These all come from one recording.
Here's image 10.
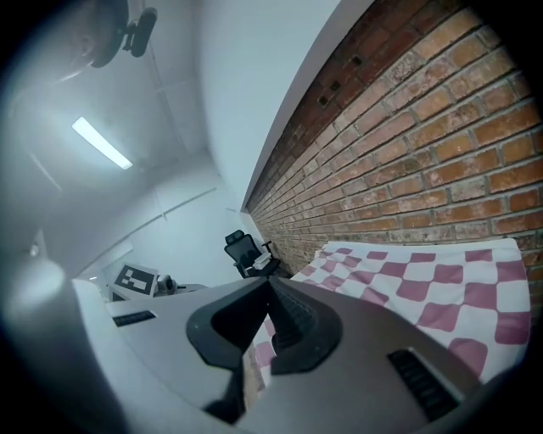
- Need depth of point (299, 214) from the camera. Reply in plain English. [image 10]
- 3.1ft, roughly.
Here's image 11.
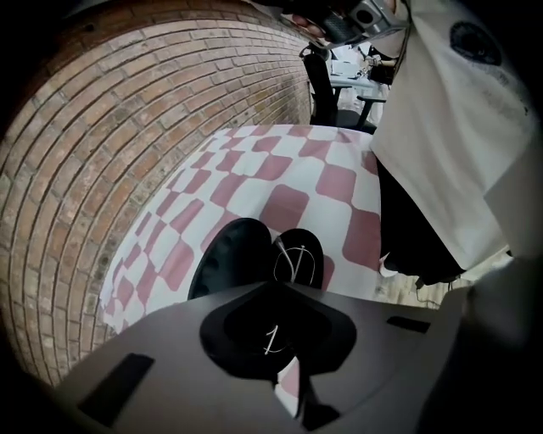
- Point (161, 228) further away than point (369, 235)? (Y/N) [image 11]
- Y
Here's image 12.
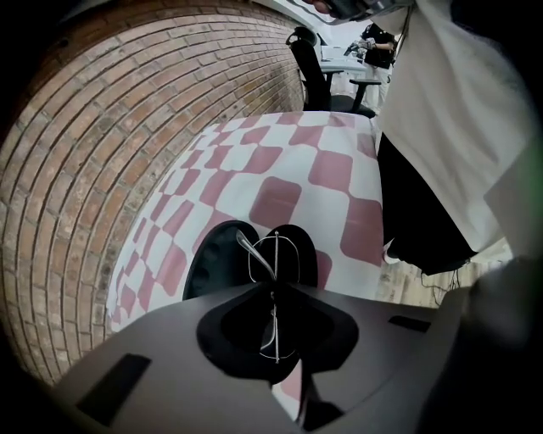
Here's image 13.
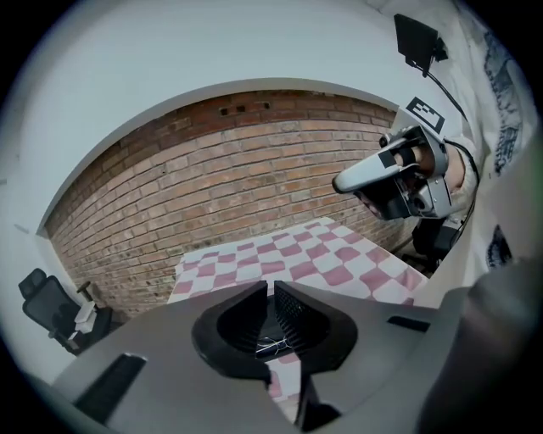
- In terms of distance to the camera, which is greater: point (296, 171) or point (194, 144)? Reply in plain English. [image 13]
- That would be point (296, 171).
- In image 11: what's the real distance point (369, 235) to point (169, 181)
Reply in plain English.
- Just about 1.8ft.
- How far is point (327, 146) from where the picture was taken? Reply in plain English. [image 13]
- The camera is 2.0ft from point (327, 146).
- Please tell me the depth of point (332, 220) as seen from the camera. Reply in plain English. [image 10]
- It's about 2.2ft away.
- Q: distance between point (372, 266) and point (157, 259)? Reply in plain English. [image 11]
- Around 1.3ft, point to point.
